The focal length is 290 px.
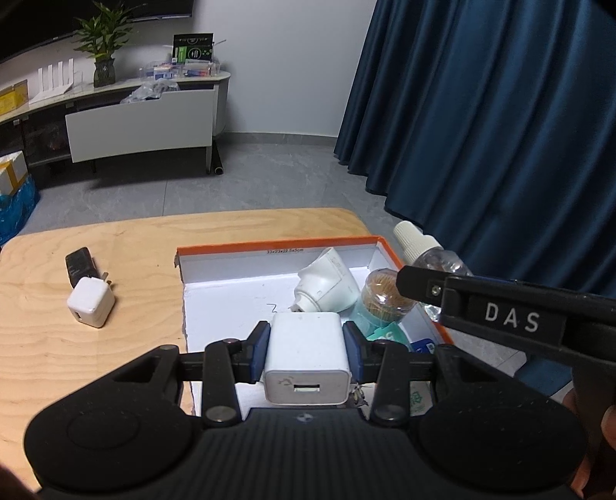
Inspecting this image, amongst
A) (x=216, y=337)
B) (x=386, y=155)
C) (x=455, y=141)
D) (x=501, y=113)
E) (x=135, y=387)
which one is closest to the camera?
(x=135, y=387)

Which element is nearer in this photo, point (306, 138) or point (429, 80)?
point (429, 80)

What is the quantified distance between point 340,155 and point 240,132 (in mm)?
491

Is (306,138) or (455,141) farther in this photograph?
(306,138)

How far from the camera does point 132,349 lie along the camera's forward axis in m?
0.183

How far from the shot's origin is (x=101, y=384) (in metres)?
0.060

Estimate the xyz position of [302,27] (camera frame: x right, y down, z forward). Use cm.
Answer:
(-2.4, -100.7, 90.8)

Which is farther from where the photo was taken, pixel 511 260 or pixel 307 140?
pixel 307 140

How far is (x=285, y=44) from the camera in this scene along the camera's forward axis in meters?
0.953

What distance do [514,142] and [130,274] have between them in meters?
0.879

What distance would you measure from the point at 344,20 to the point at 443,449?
1423 millimetres

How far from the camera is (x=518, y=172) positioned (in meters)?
0.585

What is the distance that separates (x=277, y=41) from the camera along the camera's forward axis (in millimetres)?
933

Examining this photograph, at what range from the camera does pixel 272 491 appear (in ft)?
0.121

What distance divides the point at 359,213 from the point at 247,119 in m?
0.688

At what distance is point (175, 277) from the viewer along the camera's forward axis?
0.243m

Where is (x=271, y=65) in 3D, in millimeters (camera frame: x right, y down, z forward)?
(-158, -863, 1015)

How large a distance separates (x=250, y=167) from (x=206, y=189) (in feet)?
0.801

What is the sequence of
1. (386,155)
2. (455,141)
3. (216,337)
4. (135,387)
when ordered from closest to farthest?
(135,387) → (216,337) → (455,141) → (386,155)

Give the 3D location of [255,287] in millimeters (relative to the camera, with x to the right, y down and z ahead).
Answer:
(-47, 21, 253)

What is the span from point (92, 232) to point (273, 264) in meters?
0.220

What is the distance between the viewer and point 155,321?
20.7cm

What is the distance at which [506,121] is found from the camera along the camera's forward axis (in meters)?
0.586
